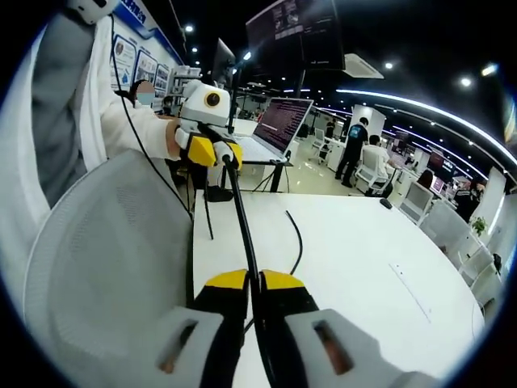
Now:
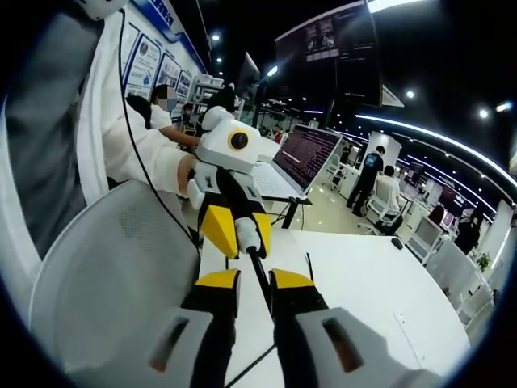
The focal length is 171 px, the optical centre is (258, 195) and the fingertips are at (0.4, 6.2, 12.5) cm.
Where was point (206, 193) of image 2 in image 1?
[190, 133]
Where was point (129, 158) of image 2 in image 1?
[123, 134]
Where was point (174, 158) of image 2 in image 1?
[162, 125]
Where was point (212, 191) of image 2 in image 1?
[195, 131]
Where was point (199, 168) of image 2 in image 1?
[183, 123]
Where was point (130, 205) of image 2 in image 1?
[127, 170]
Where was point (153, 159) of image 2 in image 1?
[144, 130]
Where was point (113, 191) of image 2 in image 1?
[110, 160]
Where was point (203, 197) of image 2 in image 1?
[188, 136]
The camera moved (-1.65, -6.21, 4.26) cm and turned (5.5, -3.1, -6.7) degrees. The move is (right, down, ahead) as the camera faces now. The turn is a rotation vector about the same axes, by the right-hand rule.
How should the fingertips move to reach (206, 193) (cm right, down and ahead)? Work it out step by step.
In image 1: (190, 133)
Lens distortion: too large to triangulate
Depth by eye ≈ 15.3 cm
Right of the camera = (x - centre x) × depth / focal length = (206 - 258) × 15.3 / 171 = -4.7 cm
Down from the camera = (y - centre y) × depth / focal length = (193 - 195) × 15.3 / 171 = -0.2 cm
From the fingertips = (right, down, depth) - fingertips = (-4.7, -0.2, 15.3) - (0.4, 6.2, 12.5) = (-5.1, -6.4, 2.8) cm
Would closing now pinch that exact spot? no
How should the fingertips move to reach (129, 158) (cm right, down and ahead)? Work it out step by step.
In image 1: (123, 134)
Lens distortion: too large to triangulate
Depth by eye ≈ 21.6 cm
Right of the camera ≈ -21.2 cm
Down from the camera ≈ -6.1 cm
From the fingertips = (right, down, depth) - fingertips = (-21.2, -6.1, 21.6) - (0.4, 6.2, 12.5) = (-21.6, -12.3, 9.1) cm
Would closing now pinch that exact spot? no
